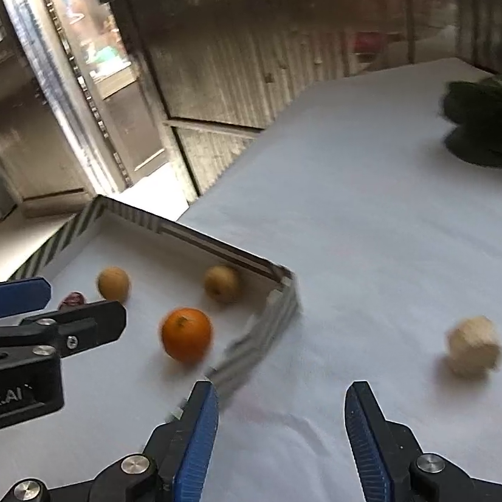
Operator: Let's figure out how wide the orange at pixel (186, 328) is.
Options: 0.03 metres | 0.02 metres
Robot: 0.03 metres
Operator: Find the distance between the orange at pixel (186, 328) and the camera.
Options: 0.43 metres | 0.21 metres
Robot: 0.21 metres
